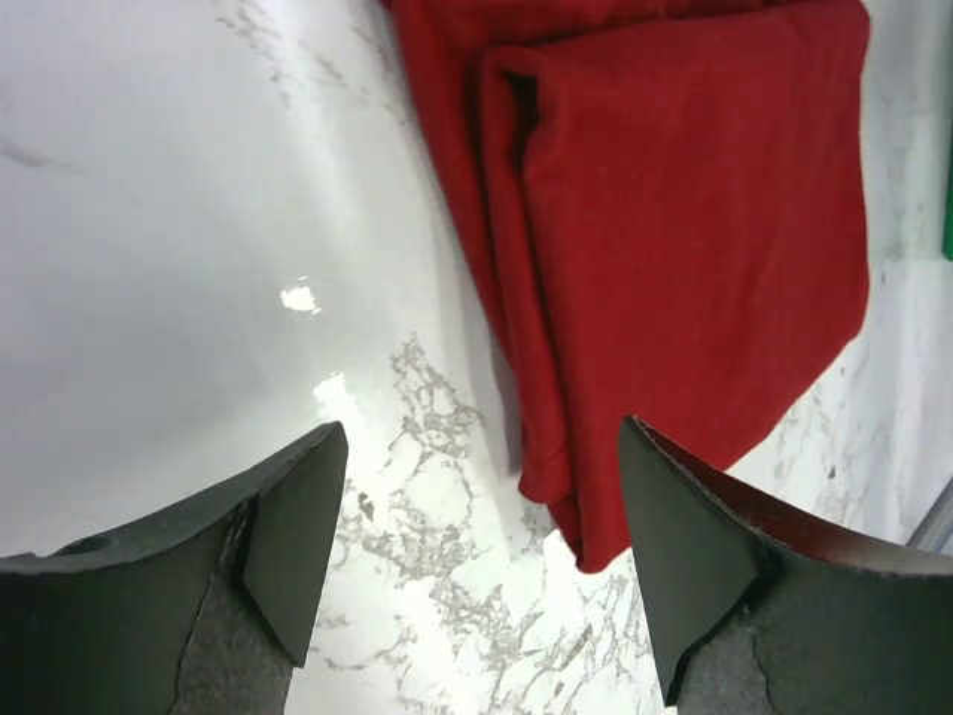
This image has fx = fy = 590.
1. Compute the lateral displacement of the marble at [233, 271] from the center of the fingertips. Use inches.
2.5 inches left, approximately.
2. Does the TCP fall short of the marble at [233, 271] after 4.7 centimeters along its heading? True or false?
false
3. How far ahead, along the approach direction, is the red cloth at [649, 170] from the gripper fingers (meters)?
Approximately 0.092 meters.
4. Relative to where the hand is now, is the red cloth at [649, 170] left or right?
Hmm, right.
